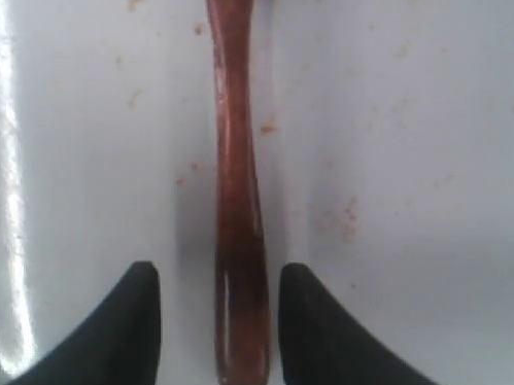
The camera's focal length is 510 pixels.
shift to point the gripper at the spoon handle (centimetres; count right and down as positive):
[0.5, 0.8]
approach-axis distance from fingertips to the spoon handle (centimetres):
0.7
